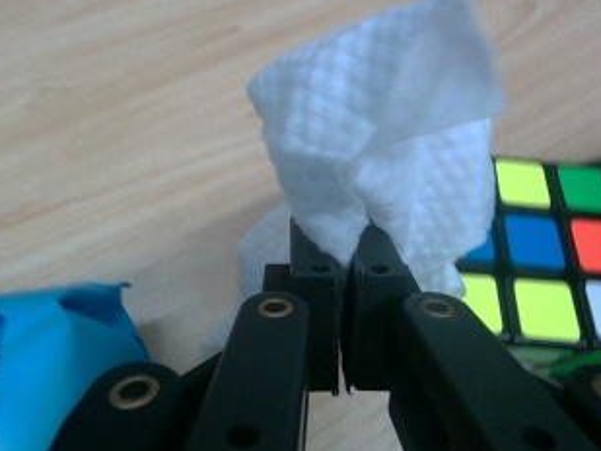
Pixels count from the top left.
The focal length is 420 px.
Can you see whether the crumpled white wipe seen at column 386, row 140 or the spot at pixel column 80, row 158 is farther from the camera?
the spot at pixel column 80, row 158

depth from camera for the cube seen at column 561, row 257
approx. 10.0 centimetres

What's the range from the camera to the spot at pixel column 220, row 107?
approx. 20.1 centimetres

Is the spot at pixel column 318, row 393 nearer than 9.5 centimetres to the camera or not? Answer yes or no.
no

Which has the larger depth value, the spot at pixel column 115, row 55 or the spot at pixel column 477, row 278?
the spot at pixel column 115, row 55

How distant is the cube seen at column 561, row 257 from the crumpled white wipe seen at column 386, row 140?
approx. 5.3 centimetres

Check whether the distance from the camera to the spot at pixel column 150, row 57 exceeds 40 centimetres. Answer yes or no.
no

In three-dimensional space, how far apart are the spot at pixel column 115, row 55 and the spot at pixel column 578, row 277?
approx. 21.9 centimetres

